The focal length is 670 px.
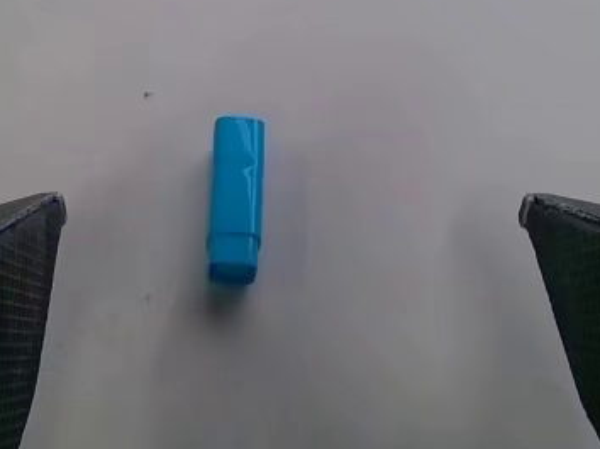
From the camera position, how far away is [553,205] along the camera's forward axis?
0.102 meters

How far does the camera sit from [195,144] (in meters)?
0.131

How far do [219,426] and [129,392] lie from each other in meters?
0.015

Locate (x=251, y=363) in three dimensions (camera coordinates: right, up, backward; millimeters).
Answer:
(-8, -23, -113)

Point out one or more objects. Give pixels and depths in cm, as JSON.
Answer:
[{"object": "cap", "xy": [236, 197], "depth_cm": 11.5}]

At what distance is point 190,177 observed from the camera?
5.03 inches

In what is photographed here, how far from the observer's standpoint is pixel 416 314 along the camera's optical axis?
120 millimetres

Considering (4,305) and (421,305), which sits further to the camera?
(421,305)

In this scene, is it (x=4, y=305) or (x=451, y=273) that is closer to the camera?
(x=4, y=305)

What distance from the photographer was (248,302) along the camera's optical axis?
11.8cm

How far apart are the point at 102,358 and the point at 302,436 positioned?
1.35 inches

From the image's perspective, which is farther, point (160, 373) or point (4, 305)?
point (160, 373)

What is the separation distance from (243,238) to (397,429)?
0.038 metres

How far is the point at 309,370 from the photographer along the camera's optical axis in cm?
11.4

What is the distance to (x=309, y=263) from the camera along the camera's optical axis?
0.404 feet

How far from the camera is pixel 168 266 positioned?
11.8cm

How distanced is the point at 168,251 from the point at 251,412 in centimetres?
3.2

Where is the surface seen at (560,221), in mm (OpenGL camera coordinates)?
(36, 1, -99)
